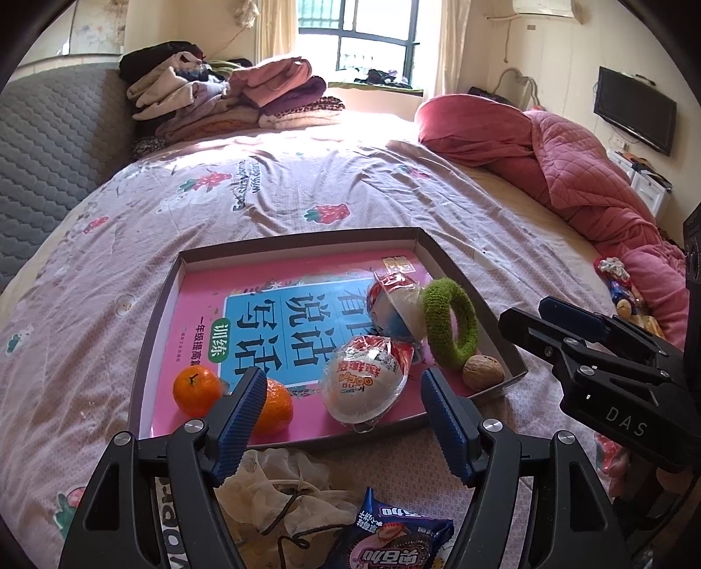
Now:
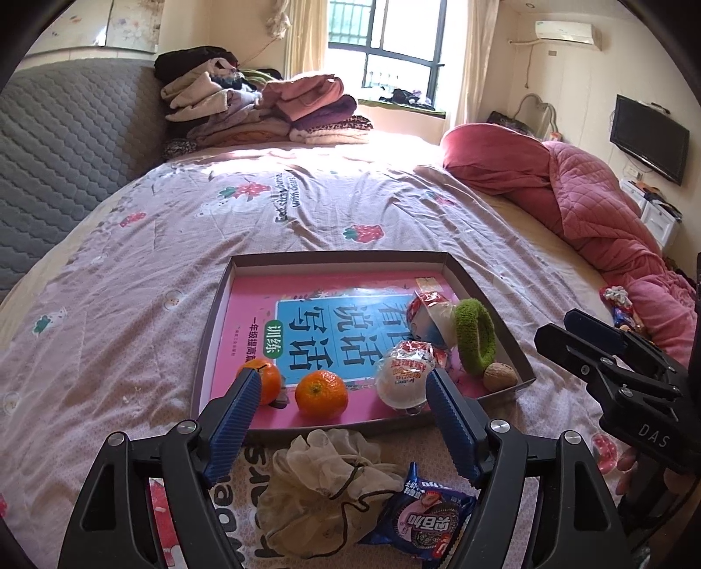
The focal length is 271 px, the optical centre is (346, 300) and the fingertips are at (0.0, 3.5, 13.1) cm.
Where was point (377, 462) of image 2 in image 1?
[323, 488]
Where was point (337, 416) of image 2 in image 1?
[281, 429]
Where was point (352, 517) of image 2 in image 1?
[292, 554]
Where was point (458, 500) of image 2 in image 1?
[428, 530]
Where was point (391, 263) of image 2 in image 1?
[355, 244]
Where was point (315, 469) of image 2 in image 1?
[246, 497]
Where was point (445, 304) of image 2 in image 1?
[411, 287]
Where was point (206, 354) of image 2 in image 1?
[147, 362]
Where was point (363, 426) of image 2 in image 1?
[310, 442]
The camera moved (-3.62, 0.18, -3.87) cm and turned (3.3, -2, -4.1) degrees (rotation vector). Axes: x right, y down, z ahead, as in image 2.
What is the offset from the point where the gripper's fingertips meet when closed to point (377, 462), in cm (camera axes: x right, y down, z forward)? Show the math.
Same point in image 1: (323, 488)
Lens distortion: too large to triangulate
Depth by eye ≈ 15.7 cm
Right of the camera ≈ 2.0 cm
Down from the camera ≈ 10.8 cm
Offset = (right, down, depth) - fingertips = (2.0, 10.8, 15.7) - (0.0, 3.5, 13.1) = (2.0, 7.3, 2.6) cm
Between the fingers? no
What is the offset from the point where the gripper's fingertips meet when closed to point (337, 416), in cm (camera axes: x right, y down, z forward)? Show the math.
Same point in image 1: (281, 429)
Lens distortion: too large to triangulate
Depth by eye ≈ 19.3 cm
Right of the camera ≈ -0.7 cm
Down from the camera ≈ 8.8 cm
Offset = (right, down, depth) - fingertips = (-0.7, 8.8, 19.3) - (0.0, 3.5, 13.1) = (-0.7, 5.3, 6.2) cm
Between the fingers? no
